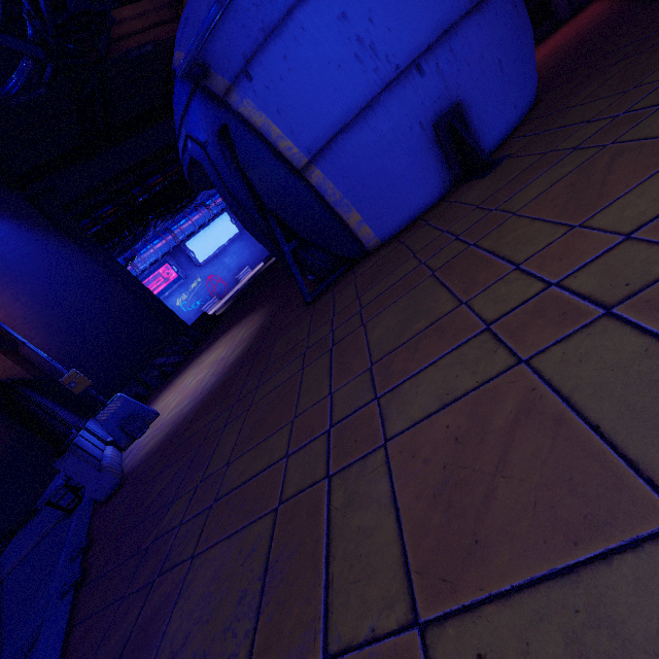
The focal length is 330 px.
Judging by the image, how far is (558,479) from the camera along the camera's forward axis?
1206mm

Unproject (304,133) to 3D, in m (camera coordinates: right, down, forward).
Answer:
(-0.36, -2.77, 4.65)

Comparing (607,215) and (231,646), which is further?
(607,215)

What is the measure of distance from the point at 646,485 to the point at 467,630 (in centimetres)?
73

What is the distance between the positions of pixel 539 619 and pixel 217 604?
68.7 inches

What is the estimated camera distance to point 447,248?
3551 mm

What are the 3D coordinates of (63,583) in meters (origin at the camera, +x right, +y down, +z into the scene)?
(-3.08, 2.94, 3.82)

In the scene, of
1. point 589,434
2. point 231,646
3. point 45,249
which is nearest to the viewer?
point 589,434

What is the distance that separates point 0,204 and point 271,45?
52.8 ft

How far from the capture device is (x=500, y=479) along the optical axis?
1.35m

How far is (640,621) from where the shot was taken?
84cm

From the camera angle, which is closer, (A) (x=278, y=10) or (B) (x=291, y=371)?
(B) (x=291, y=371)

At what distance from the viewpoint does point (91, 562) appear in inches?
150

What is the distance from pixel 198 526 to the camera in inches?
108

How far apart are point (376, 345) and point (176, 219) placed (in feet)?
124

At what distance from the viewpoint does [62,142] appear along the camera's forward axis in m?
14.3

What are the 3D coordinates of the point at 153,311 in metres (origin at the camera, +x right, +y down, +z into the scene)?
(-8.92, -0.92, 16.75)

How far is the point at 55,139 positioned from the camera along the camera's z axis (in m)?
13.9

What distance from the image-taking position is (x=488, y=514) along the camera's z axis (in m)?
1.28

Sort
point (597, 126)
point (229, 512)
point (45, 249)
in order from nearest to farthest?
1. point (229, 512)
2. point (597, 126)
3. point (45, 249)

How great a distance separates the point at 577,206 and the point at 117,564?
517 cm

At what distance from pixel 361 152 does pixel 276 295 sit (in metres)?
5.84

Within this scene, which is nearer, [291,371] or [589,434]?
[589,434]
